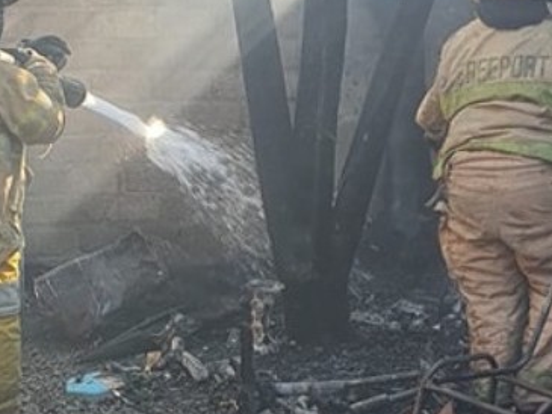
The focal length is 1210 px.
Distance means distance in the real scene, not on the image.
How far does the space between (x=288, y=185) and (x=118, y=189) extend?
75.8 inches

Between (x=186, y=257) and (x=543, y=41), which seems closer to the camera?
(x=543, y=41)

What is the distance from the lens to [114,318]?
7.15m

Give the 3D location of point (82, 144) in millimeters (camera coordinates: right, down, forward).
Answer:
(-1292, -420, 8076)

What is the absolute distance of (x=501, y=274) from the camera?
5.64m

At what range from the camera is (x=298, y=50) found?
8.32 meters

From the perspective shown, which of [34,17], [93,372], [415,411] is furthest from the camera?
[34,17]

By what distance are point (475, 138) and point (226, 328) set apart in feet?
7.57

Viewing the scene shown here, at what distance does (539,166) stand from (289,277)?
180cm

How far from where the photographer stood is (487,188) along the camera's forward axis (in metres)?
5.44

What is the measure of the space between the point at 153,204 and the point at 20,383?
269 cm

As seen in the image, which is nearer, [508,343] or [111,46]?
[508,343]

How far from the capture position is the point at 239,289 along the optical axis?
7.62 metres

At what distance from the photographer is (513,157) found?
5.38m

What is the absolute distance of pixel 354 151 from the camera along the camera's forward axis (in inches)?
261

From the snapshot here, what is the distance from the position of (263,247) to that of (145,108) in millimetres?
1222

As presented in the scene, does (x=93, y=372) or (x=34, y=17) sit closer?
(x=93, y=372)

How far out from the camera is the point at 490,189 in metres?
5.42

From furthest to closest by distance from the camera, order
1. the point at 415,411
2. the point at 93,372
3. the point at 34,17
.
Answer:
the point at 34,17
the point at 93,372
the point at 415,411

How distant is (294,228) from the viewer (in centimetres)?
664

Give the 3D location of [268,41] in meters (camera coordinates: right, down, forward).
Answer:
(-0.04, -0.88, 6.54)

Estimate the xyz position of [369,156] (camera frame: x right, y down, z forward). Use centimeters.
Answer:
(50, -27, 661)

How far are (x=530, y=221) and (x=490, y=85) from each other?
0.62m
